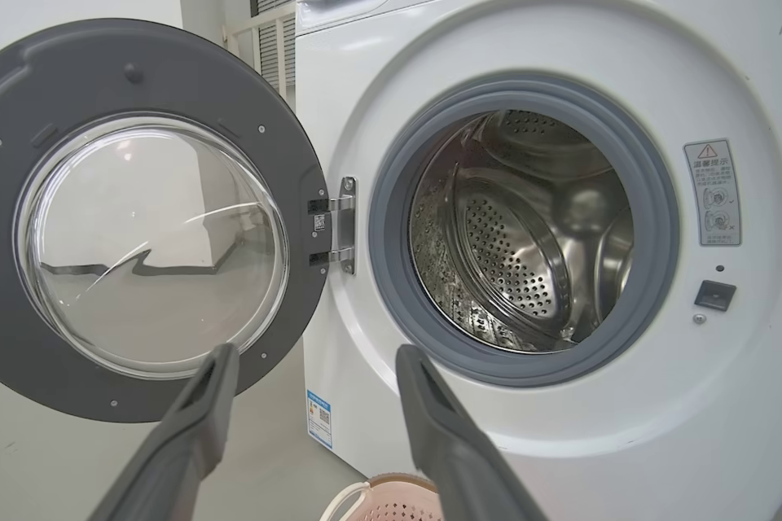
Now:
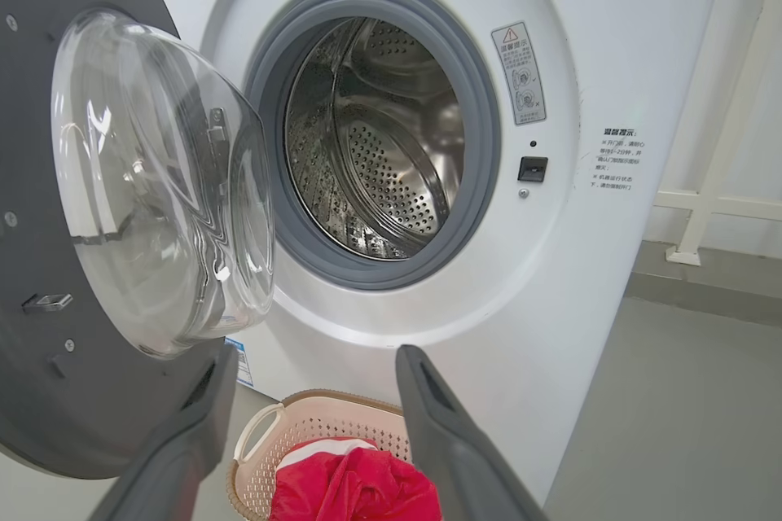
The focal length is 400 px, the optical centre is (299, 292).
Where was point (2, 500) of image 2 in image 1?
[76, 513]
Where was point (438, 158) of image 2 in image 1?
[567, 241]
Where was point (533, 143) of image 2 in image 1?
[719, 268]
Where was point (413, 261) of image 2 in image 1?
[543, 363]
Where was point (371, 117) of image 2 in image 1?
[494, 192]
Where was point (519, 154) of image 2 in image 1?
[700, 276]
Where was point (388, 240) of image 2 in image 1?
[498, 319]
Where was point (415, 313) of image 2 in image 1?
[533, 418]
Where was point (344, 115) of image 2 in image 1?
[466, 187]
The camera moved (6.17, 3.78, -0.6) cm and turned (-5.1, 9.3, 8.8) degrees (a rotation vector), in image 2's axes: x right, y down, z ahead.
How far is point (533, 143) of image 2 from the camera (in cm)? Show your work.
In image 1: (719, 268)
Lens distortion: too large to triangulate
Depth ≈ 34.7 cm
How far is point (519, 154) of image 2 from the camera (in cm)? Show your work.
In image 1: (700, 276)
Lens distortion: too large to triangulate
Depth ≈ 35.7 cm
